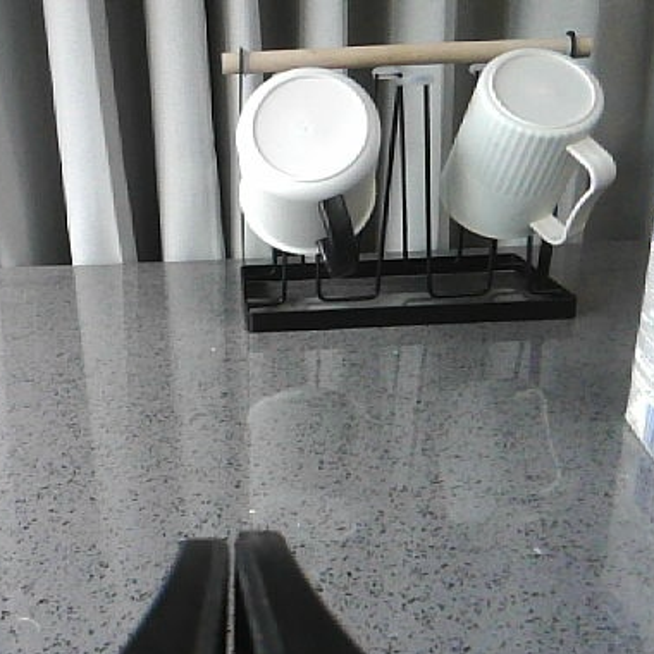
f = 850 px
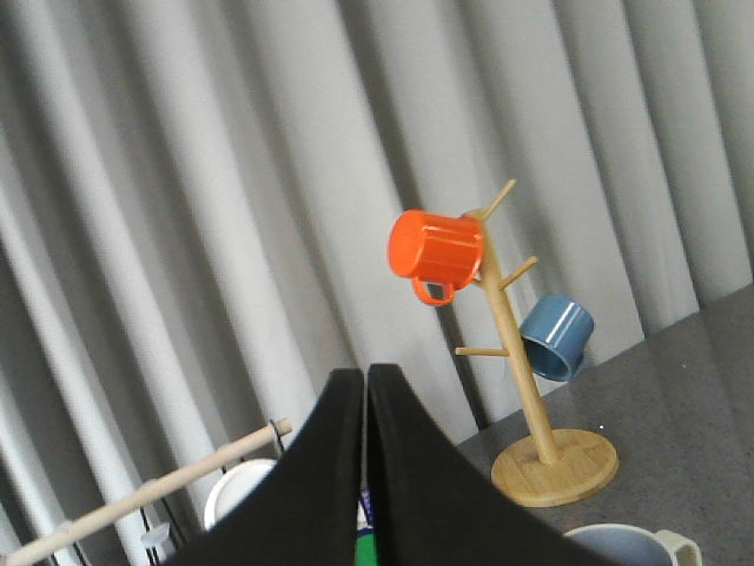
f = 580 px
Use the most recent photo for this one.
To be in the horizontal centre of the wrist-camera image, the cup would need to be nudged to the left.
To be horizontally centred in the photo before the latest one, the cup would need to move left.
